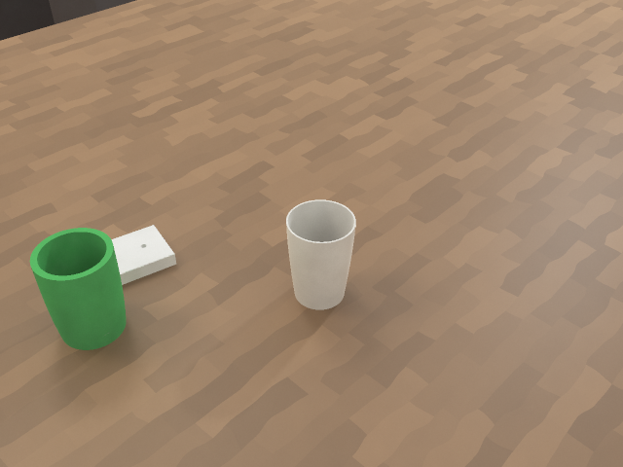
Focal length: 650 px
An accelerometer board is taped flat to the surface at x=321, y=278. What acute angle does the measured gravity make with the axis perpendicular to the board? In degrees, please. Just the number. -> 85
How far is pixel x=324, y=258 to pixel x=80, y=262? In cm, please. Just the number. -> 17.6
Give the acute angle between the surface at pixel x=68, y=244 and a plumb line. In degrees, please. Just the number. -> 0
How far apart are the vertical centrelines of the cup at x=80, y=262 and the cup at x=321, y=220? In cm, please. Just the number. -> 17.0
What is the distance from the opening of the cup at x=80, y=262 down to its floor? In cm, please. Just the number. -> 6.6
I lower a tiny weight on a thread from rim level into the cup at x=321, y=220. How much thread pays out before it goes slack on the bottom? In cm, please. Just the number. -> 6.9
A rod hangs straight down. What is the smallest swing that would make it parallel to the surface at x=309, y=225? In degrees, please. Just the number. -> 4
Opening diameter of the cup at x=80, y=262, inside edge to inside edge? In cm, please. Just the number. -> 4.5
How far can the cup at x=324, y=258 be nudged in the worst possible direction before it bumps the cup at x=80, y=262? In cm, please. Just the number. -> 11.9
